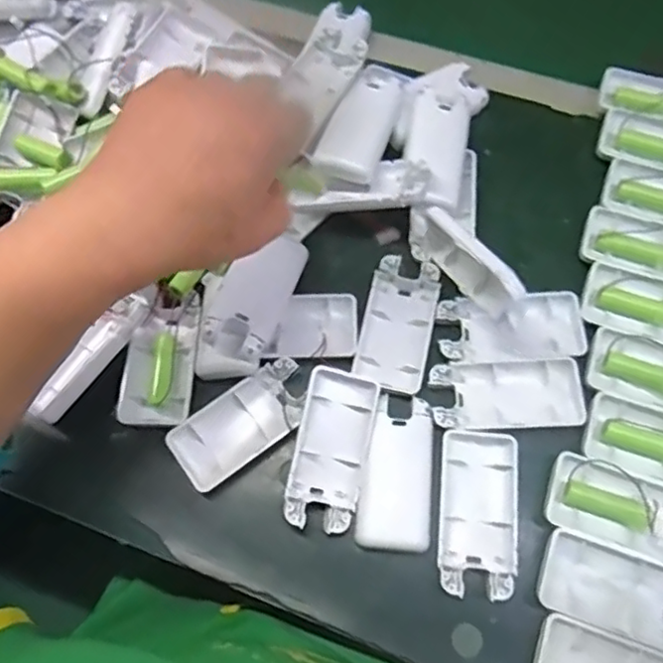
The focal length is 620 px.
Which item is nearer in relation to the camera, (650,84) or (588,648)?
(588,648)

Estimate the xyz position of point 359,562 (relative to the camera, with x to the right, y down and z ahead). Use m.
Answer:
(0.017, 0.138, 0.372)

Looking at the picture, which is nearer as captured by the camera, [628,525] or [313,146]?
[628,525]

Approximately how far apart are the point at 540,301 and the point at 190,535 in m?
0.278

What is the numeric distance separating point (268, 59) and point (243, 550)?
1.134 ft

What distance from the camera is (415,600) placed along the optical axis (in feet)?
1.193

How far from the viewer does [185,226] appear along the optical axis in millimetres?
278

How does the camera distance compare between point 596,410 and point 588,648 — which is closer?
point 588,648

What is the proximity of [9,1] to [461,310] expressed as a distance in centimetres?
41.9

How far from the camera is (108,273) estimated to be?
0.273 meters

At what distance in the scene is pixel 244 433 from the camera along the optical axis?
0.398 metres

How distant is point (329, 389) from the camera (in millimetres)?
388

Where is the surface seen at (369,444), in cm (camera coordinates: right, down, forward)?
(2.4, 7.0, 38.8)

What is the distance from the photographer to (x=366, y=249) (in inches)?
17.72

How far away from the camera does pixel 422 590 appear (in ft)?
1.200

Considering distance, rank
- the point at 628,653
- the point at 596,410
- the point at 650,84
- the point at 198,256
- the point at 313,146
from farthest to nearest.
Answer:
the point at 650,84, the point at 313,146, the point at 596,410, the point at 628,653, the point at 198,256

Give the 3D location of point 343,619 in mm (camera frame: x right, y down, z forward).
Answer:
(7, 166, 358)

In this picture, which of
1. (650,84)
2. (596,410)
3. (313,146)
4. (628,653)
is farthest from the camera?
(650,84)

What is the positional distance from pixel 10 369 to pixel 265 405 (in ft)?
0.536

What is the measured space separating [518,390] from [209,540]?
224 millimetres

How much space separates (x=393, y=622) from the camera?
1.178 ft

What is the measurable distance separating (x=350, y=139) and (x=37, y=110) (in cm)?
23.4

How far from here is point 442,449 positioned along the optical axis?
0.387 m
